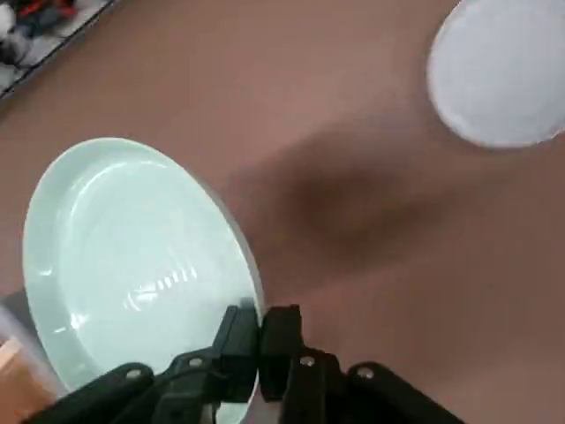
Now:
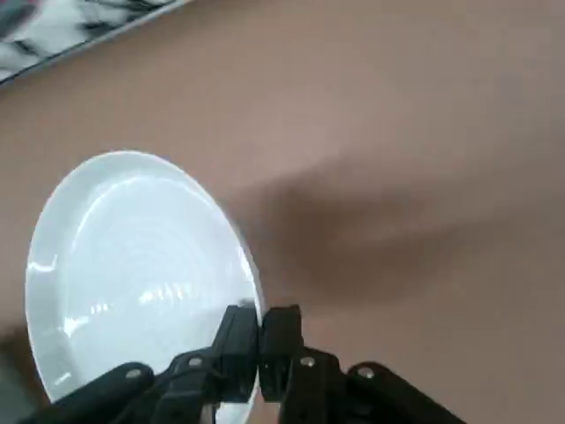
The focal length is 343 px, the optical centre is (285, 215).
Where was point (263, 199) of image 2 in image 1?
[405, 79]
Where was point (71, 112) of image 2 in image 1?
[168, 30]
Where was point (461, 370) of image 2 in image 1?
out of view
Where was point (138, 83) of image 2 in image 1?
out of view
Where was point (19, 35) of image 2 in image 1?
out of view
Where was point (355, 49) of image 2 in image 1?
out of view
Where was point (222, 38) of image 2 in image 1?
out of view
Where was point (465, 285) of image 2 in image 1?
out of view
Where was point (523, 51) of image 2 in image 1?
out of view
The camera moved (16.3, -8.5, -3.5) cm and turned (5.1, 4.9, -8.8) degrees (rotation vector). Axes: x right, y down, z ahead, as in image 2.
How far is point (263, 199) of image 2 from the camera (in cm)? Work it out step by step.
Same point in image 1: (405, 79)
Lens distortion: small
Corrected for the turn = (405, 79) rotated by (-5.1, -4.9, 8.8) degrees = (386, 133)
Parallax in x = 386 - 263 = 123 px
Pixels from centre = 386 - 285 = 101 px
Depth = (focal length × move right - pixels from centre × move ahead) / parallax = (343 × 16.3 - 101 × (-3.5)) / 123 = (5590.9 - (-353.5)) / 123 = 5944.4 / 123 = 48.3 cm
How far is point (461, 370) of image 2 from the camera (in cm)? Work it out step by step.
Same point in image 1: out of view, so can't triangulate
Estimated depth ≈ 45.6 cm
